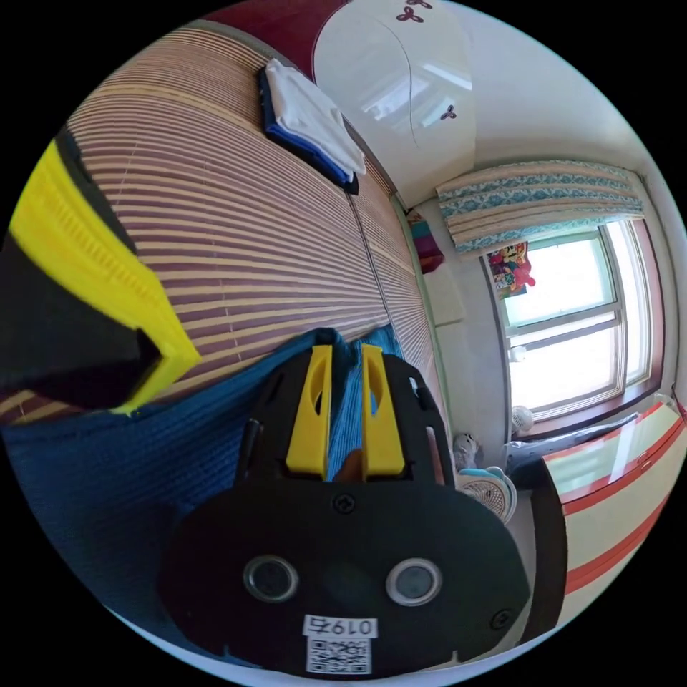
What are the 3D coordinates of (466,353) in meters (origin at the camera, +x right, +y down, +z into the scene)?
(1.431, 0.055, 2.160)

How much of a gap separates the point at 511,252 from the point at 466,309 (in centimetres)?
103.2

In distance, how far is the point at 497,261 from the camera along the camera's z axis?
1.978 metres

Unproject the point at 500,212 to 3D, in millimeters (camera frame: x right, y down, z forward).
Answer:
(1794, -1596, 1613)

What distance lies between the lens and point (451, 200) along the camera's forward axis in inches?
73.09

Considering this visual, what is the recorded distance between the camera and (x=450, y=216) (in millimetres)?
1882

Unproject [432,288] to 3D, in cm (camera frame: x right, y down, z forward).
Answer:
(103.1, -73.5, 223.9)

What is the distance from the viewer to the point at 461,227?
1.848 meters

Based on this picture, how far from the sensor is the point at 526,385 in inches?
84.16

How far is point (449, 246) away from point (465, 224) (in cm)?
34.8

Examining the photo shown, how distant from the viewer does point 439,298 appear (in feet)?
7.306

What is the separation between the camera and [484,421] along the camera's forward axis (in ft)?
7.346

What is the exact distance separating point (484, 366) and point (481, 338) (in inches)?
13.42

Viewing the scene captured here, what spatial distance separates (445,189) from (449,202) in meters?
0.200

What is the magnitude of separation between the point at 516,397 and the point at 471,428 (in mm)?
804

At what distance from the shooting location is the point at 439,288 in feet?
7.270

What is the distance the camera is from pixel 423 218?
2146 mm
